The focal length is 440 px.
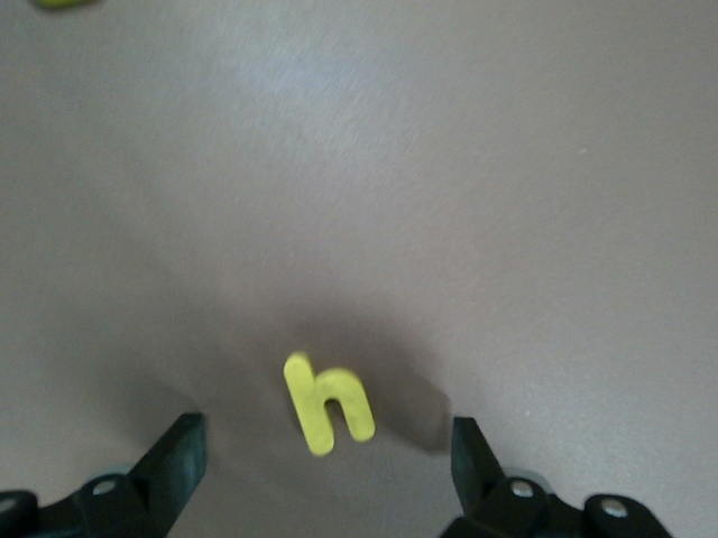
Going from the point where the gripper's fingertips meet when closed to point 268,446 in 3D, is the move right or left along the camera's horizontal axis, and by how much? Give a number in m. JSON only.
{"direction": "left", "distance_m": 0.021}

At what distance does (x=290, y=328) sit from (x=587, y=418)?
0.368 feet

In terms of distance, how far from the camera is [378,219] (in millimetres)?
148

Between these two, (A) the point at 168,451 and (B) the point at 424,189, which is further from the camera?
(B) the point at 424,189

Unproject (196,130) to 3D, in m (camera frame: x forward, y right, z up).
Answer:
(0.143, -0.054, 0.046)

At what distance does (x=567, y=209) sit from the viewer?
0.153m

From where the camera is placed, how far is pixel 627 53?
0.153 metres

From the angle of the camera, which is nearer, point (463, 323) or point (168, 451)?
point (168, 451)

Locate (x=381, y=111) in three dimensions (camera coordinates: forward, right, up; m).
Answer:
(0.147, 0.007, 0.054)

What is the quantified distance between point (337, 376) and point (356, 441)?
2.7 centimetres

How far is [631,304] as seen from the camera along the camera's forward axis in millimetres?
156

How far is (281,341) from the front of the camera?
0.484 feet

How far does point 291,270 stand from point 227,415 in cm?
5.4

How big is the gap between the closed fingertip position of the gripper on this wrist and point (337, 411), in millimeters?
18

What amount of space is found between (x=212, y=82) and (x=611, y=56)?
13.9 cm

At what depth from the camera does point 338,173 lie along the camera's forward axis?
14.7 centimetres

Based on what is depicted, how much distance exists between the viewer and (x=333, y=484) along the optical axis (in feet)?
0.495

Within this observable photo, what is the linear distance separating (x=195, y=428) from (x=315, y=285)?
0.061m

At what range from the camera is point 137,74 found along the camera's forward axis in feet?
0.461

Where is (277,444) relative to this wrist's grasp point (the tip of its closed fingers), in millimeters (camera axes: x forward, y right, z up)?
(-15, -18, 0)

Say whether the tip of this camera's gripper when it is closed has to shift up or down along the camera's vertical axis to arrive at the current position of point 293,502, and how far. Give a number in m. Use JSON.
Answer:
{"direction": "down", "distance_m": 0.021}

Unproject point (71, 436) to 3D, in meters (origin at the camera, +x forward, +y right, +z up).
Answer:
(0.144, -0.097, -0.055)

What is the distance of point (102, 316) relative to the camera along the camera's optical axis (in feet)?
0.468

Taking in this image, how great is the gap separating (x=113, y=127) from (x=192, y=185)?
0.103 ft
